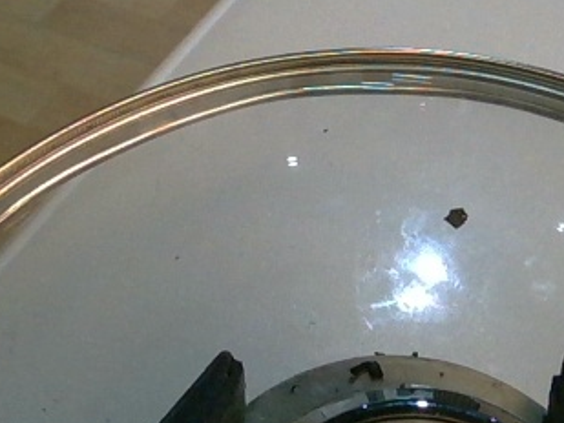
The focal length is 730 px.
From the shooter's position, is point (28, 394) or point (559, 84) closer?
point (559, 84)

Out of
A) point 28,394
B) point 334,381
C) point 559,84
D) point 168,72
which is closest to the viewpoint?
point 334,381

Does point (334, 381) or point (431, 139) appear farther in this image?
point (431, 139)

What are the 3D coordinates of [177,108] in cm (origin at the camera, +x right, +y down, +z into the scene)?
(-2.4, -2.4, 17.4)

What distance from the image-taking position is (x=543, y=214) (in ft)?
0.592

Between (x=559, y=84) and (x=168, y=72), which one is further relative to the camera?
(x=168, y=72)

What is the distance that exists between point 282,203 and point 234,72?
0.123ft

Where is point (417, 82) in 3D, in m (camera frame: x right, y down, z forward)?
(0.033, -0.031, 0.177)

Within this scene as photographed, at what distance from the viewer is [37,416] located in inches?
11.49

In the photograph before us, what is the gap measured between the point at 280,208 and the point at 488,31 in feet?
0.880

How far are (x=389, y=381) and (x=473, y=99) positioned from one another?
0.113m

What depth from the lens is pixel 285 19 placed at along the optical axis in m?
0.431

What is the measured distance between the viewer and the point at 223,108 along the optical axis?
178 millimetres

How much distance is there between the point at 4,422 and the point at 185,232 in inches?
5.54

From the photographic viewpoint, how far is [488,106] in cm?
18.7

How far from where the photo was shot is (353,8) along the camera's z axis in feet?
1.420

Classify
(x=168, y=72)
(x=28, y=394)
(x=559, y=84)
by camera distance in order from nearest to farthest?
(x=559, y=84)
(x=28, y=394)
(x=168, y=72)

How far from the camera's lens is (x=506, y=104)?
0.177 meters

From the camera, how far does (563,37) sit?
408 millimetres

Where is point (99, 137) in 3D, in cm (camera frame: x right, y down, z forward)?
(-4.1, -1.7, 16.9)

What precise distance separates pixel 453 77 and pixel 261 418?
0.377 ft

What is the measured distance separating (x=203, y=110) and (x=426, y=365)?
0.347 ft

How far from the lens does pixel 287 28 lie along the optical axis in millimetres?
426
